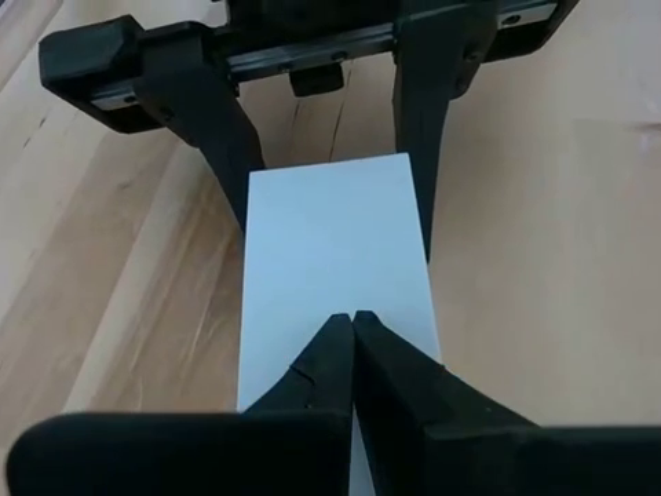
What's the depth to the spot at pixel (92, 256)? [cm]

18.2

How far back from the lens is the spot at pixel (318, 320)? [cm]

11.1

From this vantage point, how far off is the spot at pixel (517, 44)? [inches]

6.9

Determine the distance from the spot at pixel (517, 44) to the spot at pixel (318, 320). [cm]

13.7

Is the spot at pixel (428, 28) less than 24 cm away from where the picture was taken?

yes

